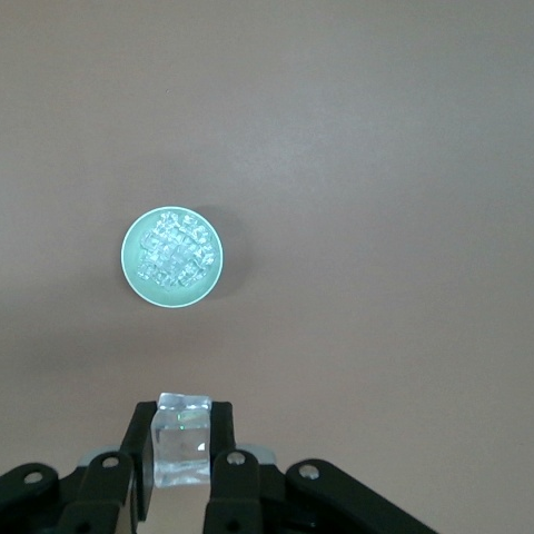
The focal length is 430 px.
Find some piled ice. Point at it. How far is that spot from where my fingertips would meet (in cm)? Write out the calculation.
Where the fingertips would meet: at (183, 425), depth ~ 16.4 cm
Piled ice: at (178, 250), depth ~ 59.2 cm
Ahead = object depth - fingertip depth = 59.2 - 16.4 = 42.8 cm
Right of the fingertips ~ -3.5 cm
Down from the fingertips ~ -8.4 cm
Distance = sqrt(ahead**2 + right**2 + down**2) = sqrt(42.8**2 + (-3.5)**2 + (-8.4)**2) = 43.8 cm
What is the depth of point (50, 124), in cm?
59.9
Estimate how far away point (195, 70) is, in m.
0.580
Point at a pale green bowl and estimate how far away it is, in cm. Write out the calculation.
Location: (180, 297)
Opposite edges: (171, 206), (171, 307)
Size in pixels = 307 - 206 = 101 px
Physical size ~ 13.7 cm
Depth = focal length * physical size / size in pixels = 430 * 13.7 / 101 = 58.3 cm
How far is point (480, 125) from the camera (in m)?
0.575
